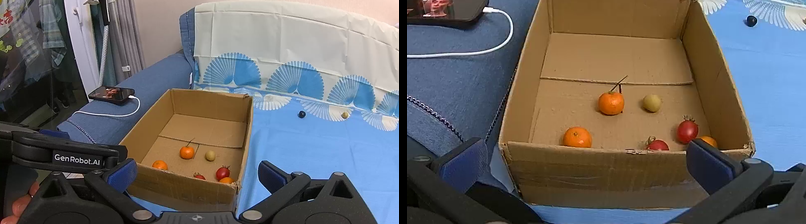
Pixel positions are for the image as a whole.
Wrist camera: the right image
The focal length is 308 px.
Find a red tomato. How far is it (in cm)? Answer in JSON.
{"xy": [687, 130], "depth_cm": 41.0}
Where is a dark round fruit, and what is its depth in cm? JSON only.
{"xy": [751, 20], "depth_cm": 68.2}
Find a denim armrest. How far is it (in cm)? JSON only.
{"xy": [453, 64], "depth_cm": 37.0}
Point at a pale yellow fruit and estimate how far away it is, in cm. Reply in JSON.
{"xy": [652, 103], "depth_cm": 46.2}
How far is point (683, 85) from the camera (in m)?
0.512
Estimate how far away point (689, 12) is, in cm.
55.6
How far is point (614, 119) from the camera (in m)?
0.460
